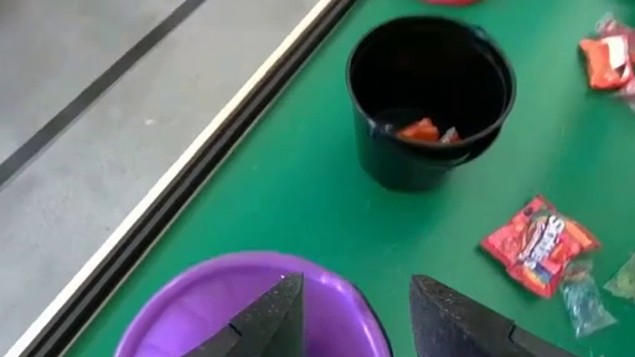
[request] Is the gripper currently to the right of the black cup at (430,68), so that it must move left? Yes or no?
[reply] no
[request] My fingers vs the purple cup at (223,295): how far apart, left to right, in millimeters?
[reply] 81 mm to the left
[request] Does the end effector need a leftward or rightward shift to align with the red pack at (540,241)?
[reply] right
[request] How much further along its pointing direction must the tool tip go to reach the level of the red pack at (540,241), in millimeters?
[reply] 264 mm
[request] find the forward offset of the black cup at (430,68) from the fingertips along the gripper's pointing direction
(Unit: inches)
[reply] 13.8 in
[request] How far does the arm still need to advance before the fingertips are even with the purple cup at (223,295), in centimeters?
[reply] 15.4 cm
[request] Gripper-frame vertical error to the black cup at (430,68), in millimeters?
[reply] 62 mm up
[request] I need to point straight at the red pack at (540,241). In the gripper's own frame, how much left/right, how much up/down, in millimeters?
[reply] 201 mm to the right, 96 mm down
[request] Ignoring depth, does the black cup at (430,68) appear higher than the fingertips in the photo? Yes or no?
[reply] yes
